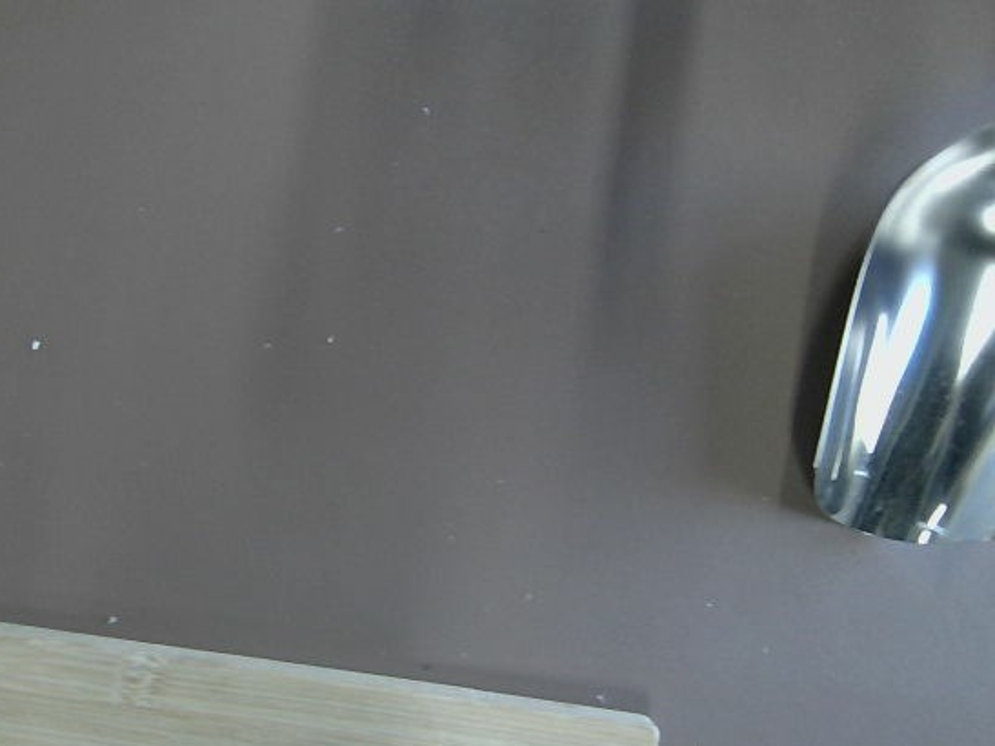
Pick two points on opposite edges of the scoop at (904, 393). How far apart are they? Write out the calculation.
Actual span ≈ 12.5 cm
Endpoints: (904, 182), (904, 539)
Span in the image = 539 - 182 = 357 px
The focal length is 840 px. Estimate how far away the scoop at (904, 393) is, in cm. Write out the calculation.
Distance from the camera = focal length × actual span / span in the image = 840 × 12.5 / 357 = 29.4 cm
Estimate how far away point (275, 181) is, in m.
0.328
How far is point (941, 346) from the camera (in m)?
0.295
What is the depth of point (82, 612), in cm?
32.2
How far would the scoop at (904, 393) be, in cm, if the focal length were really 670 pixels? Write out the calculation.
Distance from the camera = focal length × actual span / span in the image = 670 × 12.5 / 357 = 23.5 cm
